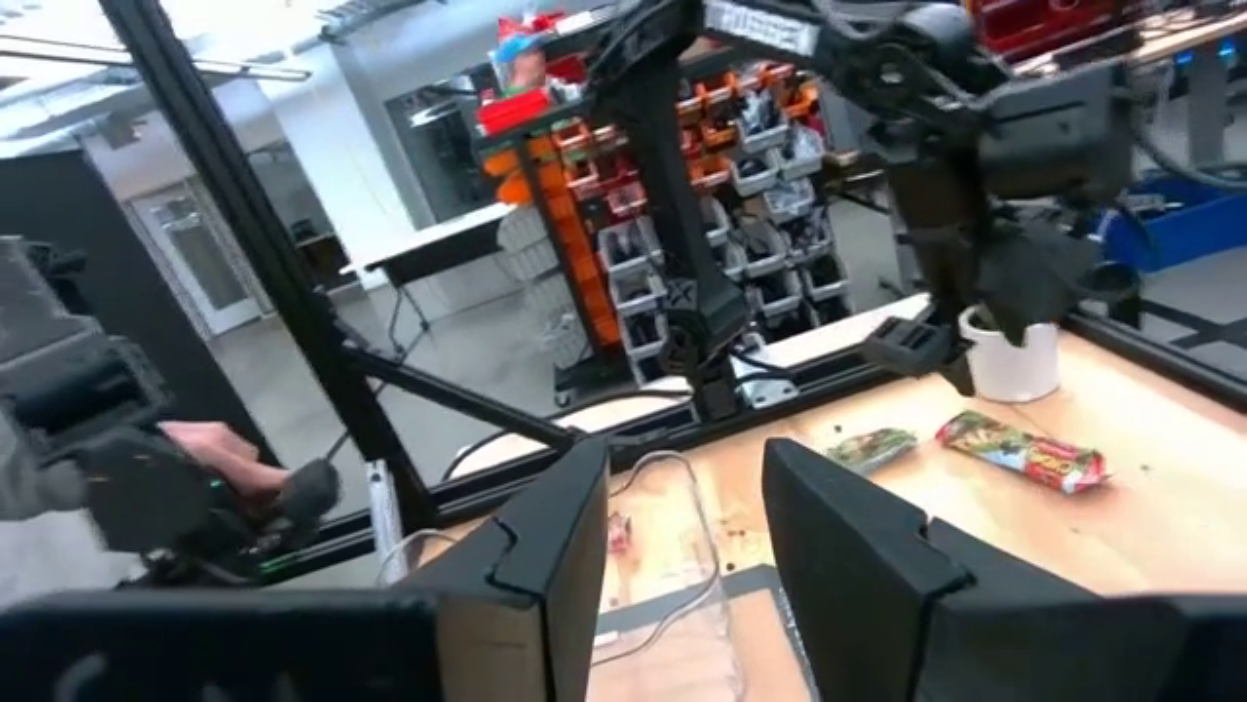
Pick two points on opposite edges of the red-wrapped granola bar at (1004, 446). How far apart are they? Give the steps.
True size ≈ 12.6 cm
Edge pixels: (944, 427), (1105, 479)
Size in the image = √((1105 - 944)² + (479 - 427)²) = 169 px
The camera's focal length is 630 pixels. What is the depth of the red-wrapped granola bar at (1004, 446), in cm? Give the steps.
Distance = focal length · true size / size in the image = 630 · 12.6 / 169 = 47.0 cm
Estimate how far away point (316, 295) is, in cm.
61.0
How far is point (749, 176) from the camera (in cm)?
213.5
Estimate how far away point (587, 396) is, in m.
2.807
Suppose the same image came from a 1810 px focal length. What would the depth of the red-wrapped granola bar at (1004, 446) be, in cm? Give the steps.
Distance = focal length · true size / size in the image = 1810 · 12.6 / 169 = 134.9 cm
